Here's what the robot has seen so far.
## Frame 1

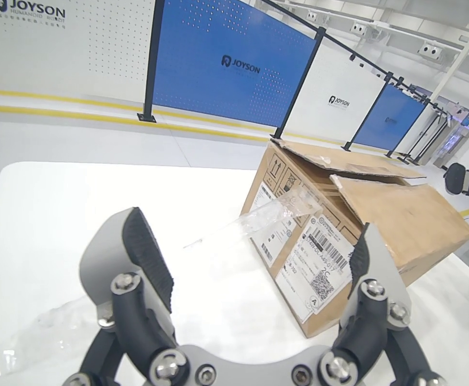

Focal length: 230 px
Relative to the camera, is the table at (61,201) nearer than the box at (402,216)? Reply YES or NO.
NO.
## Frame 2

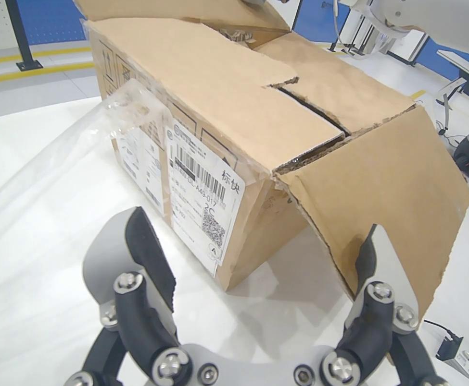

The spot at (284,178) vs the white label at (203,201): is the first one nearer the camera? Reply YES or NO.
YES.
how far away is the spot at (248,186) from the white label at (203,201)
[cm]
approx 5.7 cm
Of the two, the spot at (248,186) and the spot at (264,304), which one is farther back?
The farther one is the spot at (264,304).
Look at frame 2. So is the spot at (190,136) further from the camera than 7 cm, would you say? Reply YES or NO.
YES.
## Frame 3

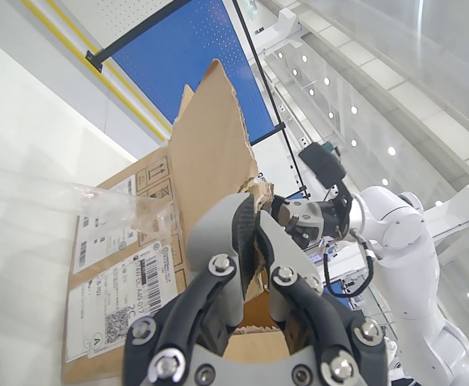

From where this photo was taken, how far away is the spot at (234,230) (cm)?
Looks like 10.1 cm.
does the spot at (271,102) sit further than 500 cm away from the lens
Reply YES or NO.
NO.
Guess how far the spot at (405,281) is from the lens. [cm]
I'd say 34.1 cm.
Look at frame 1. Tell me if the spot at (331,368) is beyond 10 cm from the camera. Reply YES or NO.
NO.
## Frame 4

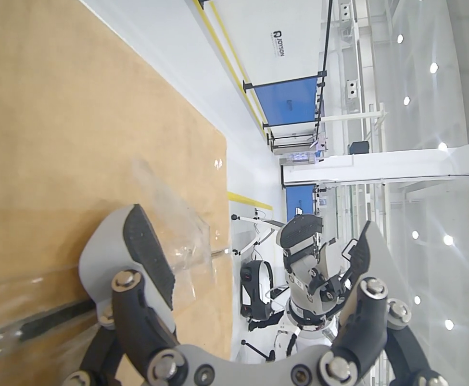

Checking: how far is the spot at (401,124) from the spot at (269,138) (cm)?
Close to 435.7 cm.
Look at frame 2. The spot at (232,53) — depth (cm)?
Maybe 22.2 cm.
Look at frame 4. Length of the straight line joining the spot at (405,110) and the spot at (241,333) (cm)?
About 750.9 cm.
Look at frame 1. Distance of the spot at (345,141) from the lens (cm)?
343.6 cm.
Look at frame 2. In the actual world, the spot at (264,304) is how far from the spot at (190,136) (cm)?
~18.3 cm
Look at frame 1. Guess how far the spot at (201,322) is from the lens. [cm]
The depth is 26.8 cm.
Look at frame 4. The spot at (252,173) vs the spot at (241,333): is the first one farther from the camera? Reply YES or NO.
YES.
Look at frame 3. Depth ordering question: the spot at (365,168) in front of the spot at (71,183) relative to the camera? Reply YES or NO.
NO.
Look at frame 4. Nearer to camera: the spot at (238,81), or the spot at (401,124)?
It looks like the spot at (238,81) is nearer.
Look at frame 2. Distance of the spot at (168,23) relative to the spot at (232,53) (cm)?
About 8.0 cm apart.
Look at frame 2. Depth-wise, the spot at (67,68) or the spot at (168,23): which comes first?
The nearer one is the spot at (168,23).
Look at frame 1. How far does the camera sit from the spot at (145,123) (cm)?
The spot at (145,123) sits about 207.7 cm away.
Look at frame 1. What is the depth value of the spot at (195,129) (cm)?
Roughly 229.8 cm.
